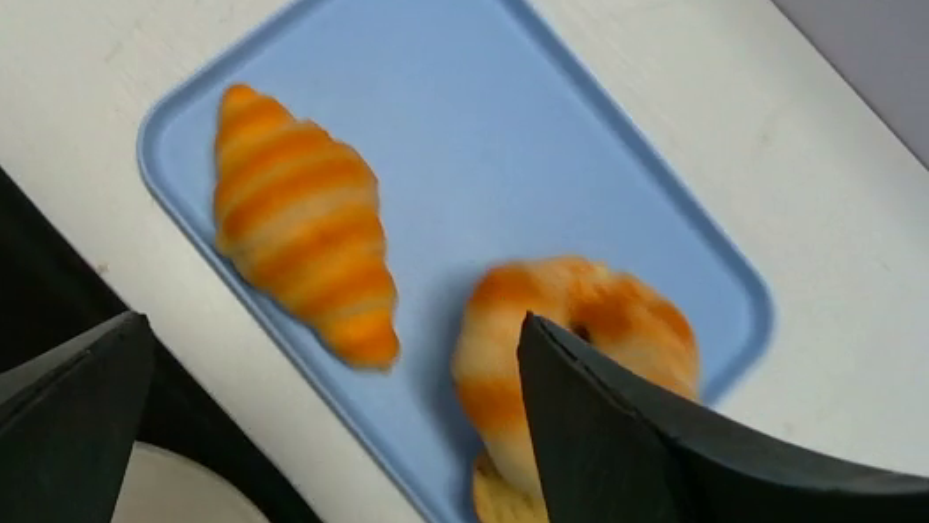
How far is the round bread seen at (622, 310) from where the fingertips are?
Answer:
8.0 in
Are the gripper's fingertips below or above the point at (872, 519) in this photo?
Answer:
above
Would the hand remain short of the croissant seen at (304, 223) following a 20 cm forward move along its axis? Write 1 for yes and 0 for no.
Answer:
0
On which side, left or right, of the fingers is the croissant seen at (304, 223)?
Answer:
left
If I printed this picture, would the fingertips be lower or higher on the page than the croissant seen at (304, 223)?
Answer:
lower
